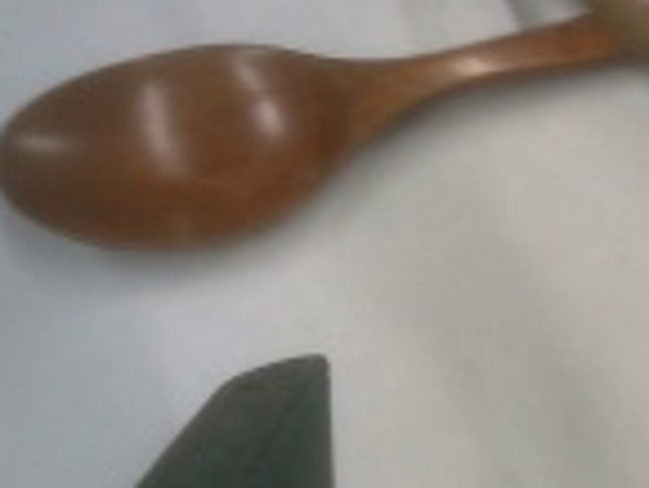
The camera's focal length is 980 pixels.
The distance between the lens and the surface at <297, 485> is 8.9 cm.
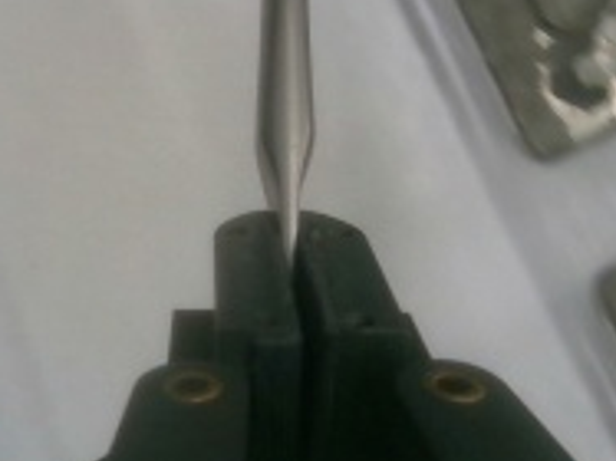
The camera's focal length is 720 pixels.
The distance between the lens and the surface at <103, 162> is 20.1 cm.
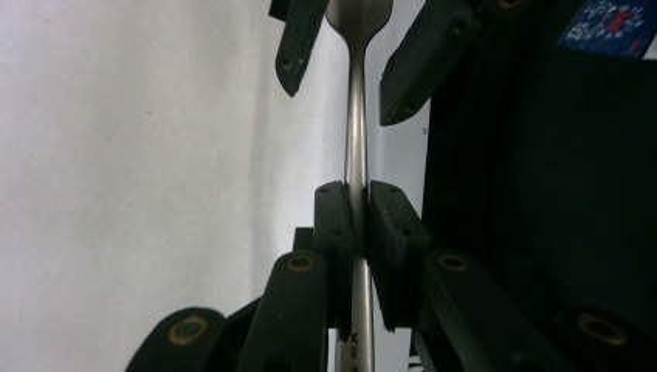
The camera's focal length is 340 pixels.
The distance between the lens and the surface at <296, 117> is 16.7 cm.
